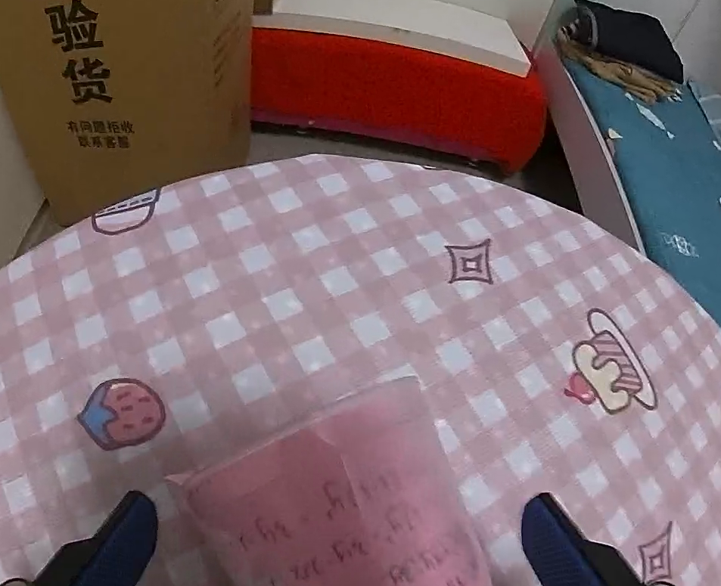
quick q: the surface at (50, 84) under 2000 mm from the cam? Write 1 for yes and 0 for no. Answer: 1
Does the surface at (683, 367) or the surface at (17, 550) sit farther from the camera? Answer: surface at (683, 367)
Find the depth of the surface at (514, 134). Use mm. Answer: 1154
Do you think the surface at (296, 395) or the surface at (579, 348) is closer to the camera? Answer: surface at (296, 395)
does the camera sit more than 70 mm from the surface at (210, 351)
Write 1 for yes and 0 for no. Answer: 1
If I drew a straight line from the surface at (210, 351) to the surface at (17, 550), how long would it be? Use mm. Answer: 103
